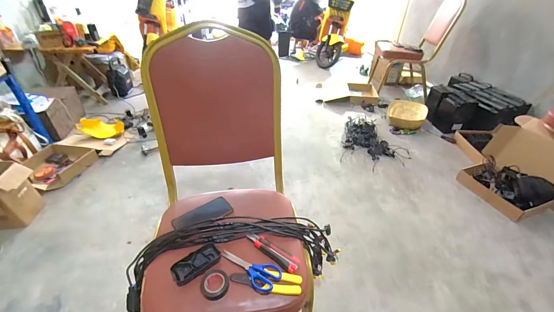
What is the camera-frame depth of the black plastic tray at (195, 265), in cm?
60.7
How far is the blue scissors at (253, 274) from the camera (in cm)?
59.2
